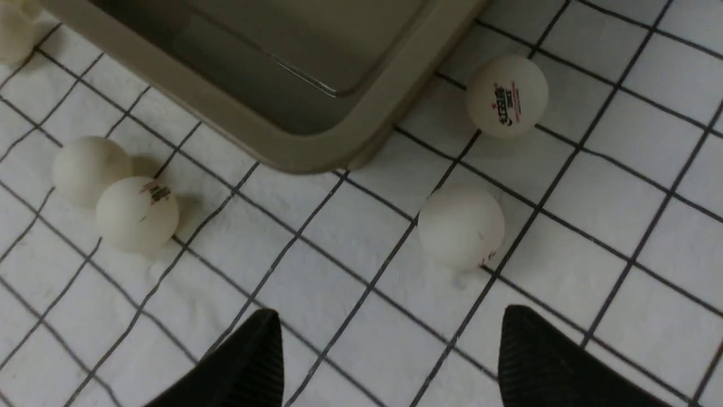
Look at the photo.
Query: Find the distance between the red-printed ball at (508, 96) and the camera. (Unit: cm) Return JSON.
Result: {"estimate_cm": 25.2}
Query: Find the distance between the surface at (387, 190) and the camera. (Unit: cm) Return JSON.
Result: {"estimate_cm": 28.6}
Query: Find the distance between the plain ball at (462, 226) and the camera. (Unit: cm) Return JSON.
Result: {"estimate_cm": 24.1}
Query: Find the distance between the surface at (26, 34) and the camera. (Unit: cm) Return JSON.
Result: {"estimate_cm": 34.5}
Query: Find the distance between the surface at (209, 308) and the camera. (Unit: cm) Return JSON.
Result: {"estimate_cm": 28.0}
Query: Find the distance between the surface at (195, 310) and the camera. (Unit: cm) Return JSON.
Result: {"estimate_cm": 28.1}
